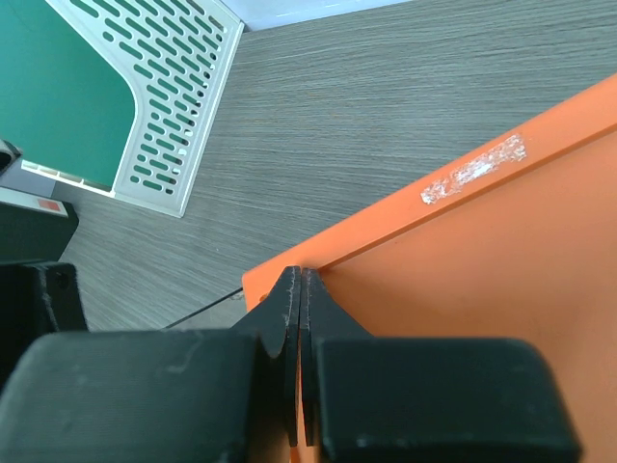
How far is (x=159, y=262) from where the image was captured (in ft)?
1.402

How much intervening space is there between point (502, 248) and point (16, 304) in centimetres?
17.7

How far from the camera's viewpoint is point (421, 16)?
0.312 meters

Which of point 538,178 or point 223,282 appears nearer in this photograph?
point 538,178

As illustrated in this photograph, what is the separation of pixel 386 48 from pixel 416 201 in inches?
9.59

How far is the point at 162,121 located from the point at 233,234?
0.495ft

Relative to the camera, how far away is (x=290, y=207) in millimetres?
342

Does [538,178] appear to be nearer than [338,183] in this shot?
Yes

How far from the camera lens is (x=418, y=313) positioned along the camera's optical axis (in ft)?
0.430

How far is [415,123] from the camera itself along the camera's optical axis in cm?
29.2

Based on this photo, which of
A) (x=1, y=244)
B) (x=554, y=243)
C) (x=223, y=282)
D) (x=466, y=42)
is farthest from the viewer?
(x=1, y=244)

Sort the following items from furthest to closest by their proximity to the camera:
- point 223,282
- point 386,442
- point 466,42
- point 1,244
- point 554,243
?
1. point 1,244
2. point 223,282
3. point 466,42
4. point 554,243
5. point 386,442

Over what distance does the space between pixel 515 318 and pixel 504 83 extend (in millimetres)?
207

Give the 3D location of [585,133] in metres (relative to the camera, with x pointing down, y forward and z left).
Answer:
(-0.029, 0.111, -0.082)

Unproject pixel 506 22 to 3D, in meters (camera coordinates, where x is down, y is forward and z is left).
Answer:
(-0.149, 0.267, -0.141)

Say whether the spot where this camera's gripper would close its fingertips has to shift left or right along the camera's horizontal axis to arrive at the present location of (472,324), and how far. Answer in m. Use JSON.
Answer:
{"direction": "right", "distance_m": 0.055}

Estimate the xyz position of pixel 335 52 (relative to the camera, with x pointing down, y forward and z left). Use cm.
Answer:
(-17.2, 36.2, -2.5)

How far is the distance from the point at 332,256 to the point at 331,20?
0.319 m

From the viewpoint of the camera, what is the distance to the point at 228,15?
441 millimetres

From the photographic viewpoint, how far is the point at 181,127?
0.424m

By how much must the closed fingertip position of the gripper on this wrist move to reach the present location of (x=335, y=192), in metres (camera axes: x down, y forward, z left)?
(-0.051, 0.170, -0.024)

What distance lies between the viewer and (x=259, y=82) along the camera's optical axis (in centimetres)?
41.8

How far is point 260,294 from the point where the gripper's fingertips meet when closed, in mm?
26

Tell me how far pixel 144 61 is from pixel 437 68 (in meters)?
0.282

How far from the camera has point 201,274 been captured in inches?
15.00

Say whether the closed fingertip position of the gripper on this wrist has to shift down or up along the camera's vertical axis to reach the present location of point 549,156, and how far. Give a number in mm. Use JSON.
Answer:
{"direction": "up", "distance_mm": 41}

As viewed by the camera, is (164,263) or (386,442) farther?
(164,263)
